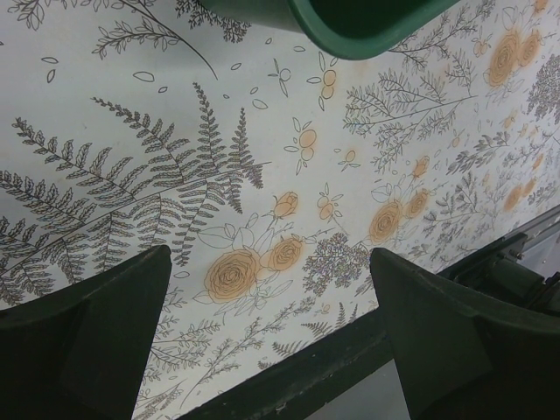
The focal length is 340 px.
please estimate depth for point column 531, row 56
12.4in
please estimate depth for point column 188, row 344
9.0in
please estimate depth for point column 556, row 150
17.9in
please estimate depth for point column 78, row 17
4.9in
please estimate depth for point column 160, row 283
5.5in
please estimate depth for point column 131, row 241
6.8in
